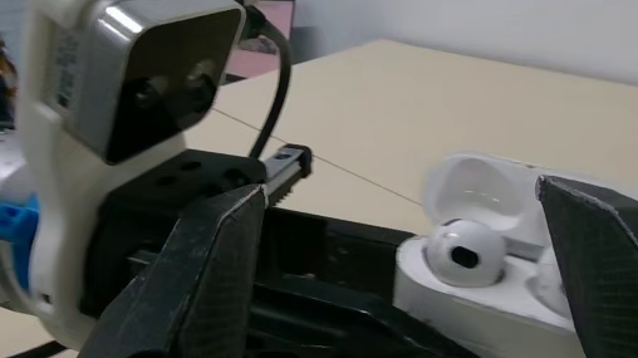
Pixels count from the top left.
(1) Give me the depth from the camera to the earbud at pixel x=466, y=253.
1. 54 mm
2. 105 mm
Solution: 2. 105 mm
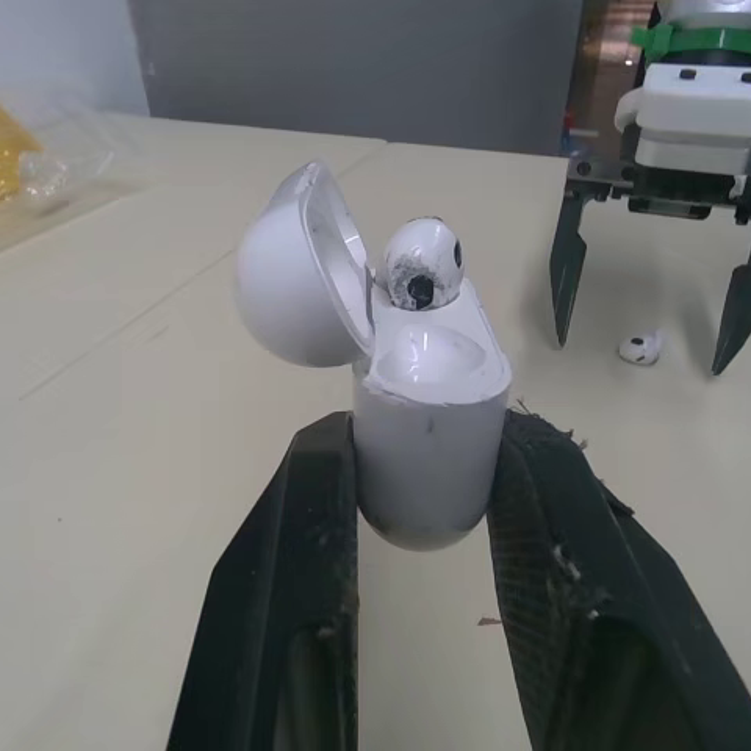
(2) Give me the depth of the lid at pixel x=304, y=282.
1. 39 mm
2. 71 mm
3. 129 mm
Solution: 2. 71 mm
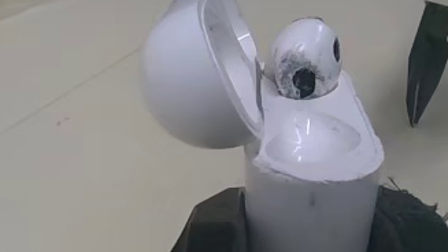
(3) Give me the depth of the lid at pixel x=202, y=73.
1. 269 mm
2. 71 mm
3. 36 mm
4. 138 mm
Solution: 2. 71 mm
